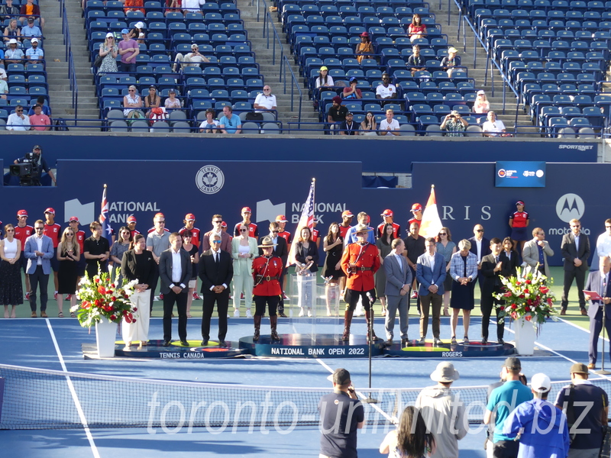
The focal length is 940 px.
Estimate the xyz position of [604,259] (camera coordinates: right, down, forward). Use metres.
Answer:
(4.66, 0.48, 14.70)

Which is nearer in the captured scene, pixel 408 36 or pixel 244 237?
pixel 244 237

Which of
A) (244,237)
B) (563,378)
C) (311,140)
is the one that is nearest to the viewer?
(563,378)

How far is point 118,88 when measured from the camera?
2600 cm

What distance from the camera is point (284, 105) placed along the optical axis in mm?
27953

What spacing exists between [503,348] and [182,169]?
10.3m

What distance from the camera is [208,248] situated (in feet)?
62.4

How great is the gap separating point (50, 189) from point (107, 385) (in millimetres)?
10401

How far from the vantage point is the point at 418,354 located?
1582cm

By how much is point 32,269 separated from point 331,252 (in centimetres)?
588

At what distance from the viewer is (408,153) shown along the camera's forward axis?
25.3m

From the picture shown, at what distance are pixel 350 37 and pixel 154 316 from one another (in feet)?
47.4

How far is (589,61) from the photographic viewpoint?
30.5m

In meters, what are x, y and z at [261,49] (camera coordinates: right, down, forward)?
(-1.43, -5.84, 30.62)

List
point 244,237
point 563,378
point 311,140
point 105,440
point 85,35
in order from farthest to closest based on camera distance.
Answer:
1. point 85,35
2. point 311,140
3. point 244,237
4. point 563,378
5. point 105,440

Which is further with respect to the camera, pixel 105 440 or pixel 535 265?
pixel 535 265

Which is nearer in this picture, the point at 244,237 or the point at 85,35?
the point at 244,237

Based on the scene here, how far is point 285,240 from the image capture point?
18.5m

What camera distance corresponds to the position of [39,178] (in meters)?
22.9

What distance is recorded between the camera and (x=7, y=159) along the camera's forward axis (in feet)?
76.6

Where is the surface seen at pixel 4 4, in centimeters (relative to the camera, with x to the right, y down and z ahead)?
(-901, -674, 2830)

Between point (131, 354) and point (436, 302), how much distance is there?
517 cm

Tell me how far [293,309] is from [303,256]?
6.66ft
